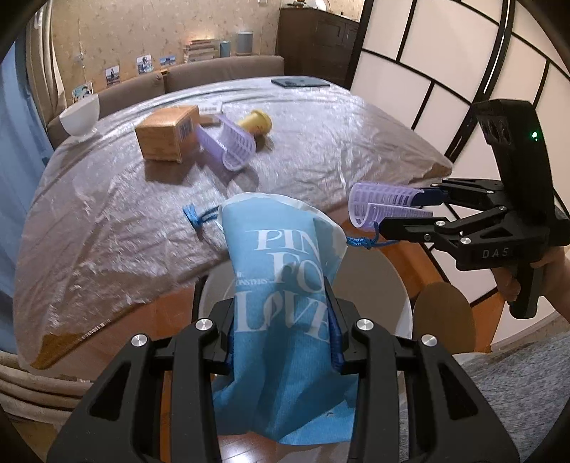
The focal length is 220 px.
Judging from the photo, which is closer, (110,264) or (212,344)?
(212,344)

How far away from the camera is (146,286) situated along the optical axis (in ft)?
0.54

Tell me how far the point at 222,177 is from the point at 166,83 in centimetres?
162.3

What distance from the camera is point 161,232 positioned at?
0.654ft

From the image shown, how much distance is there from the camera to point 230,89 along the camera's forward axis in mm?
455

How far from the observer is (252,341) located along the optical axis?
74mm

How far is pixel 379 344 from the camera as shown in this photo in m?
0.06

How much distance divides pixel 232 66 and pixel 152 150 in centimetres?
168.7

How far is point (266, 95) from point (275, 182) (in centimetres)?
32.3

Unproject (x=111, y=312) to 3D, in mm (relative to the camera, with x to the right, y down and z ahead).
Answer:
(-155, 72, 141)

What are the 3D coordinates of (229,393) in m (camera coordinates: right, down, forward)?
(-0.022, 0.065, 0.068)

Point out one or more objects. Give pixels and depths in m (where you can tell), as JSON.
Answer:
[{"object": "dark tablet", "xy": [301, 82], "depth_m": 0.525}, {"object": "yellow cup", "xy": [257, 123], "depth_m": 0.277}, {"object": "brown cardboard box", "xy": [167, 133], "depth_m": 0.214}, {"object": "white bowl", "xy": [80, 116]}, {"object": "blue paper bag", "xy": [285, 285], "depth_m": 0.087}, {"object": "white trash bin", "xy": [395, 281]}]

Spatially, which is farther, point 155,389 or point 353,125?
point 353,125

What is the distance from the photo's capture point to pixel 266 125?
285 mm

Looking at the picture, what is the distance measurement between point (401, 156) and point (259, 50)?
7.106ft

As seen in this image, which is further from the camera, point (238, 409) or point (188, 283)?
point (188, 283)

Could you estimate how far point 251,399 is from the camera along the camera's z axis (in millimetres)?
68

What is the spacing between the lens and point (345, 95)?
1.671 ft
